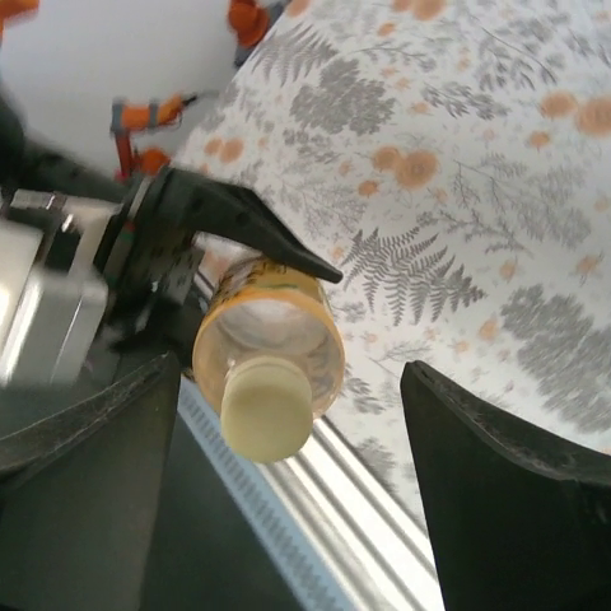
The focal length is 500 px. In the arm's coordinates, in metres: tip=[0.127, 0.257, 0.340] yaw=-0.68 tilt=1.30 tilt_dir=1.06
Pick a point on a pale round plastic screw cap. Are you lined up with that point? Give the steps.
Pale round plastic screw cap: pixel (265, 414)
Spot straight below the gripper: (500, 455)
Error right in the image ≈ -0.014 m
Error up in the image ≈ -0.011 m, ignoring height (the point only appears above the landing spot because of the viewpoint)
Image right, in the arm's axes = (cos(yaw), sin(yaw)) = (cos(-0.68), sin(-0.68)) = (0.778, -0.629)
Image up, in the arm's axes = (-sin(yaw), cos(yaw)) = (0.629, 0.778)
Move = error right × image right + error up × image up = -0.014 × (0.778, -0.629) + (-0.011) × (0.629, 0.778) = (-0.018, 0.000) m
Goal = tip + move = (0.127, 0.257) + (-0.018, 0.000) = (0.109, 0.257) m
Distance to move = √((-0.018)² + 0.000²) = 0.018 m
Lined up (within 0.02 m)? 0.018 < 0.02, so yes
